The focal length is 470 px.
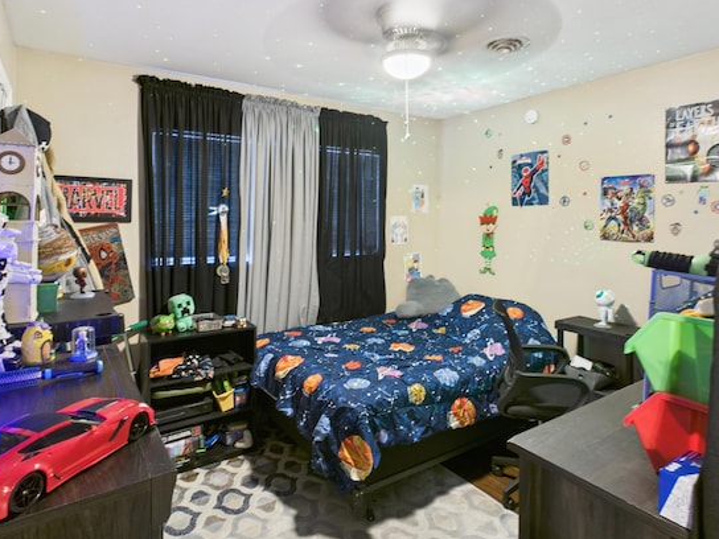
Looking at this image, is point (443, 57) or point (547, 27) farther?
point (443, 57)

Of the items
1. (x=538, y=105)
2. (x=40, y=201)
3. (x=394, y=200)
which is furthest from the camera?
(x=394, y=200)

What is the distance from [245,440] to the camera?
294 cm

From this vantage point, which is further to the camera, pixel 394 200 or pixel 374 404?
pixel 394 200

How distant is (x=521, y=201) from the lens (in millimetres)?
3816

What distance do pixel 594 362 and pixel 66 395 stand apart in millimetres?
3202

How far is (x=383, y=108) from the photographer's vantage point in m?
4.16

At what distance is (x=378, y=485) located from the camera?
2322mm

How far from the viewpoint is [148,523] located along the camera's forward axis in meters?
0.86

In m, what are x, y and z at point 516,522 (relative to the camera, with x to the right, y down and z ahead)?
(0.75, 1.22, 2.27)

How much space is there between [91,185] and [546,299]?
11.0ft

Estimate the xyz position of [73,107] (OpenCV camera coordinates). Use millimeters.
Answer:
(-1793, -1014, 2974)

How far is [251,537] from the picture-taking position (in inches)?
84.4

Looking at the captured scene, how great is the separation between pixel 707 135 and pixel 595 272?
42.4 inches

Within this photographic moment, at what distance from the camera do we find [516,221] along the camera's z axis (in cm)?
388

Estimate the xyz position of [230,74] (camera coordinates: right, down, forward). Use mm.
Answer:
(-879, -1330, 3237)

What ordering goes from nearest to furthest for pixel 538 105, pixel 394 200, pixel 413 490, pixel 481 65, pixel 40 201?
pixel 40 201 < pixel 413 490 < pixel 481 65 < pixel 538 105 < pixel 394 200

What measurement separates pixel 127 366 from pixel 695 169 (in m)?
3.22

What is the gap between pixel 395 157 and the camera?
4.30 m

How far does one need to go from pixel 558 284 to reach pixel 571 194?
69cm

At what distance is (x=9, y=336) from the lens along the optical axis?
1392mm

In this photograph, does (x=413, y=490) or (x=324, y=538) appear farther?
(x=413, y=490)

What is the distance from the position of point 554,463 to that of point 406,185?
3.49 m
